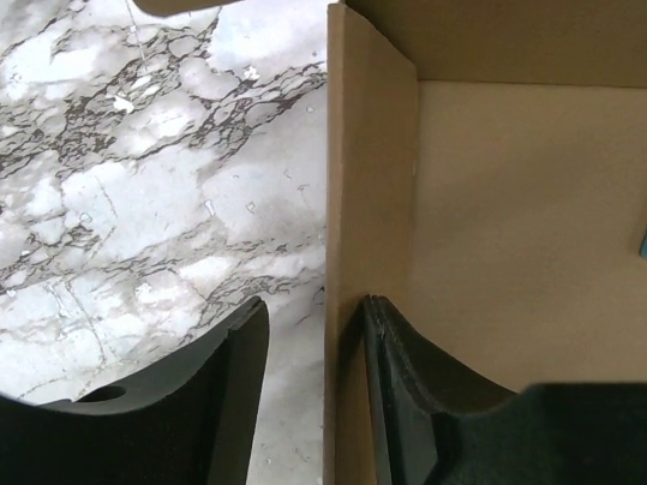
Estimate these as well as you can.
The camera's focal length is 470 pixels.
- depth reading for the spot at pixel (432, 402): 65 millimetres
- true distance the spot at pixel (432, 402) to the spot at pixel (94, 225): 177 millimetres
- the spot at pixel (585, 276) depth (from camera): 194 millimetres
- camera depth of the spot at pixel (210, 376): 85 millimetres
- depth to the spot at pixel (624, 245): 193 millimetres
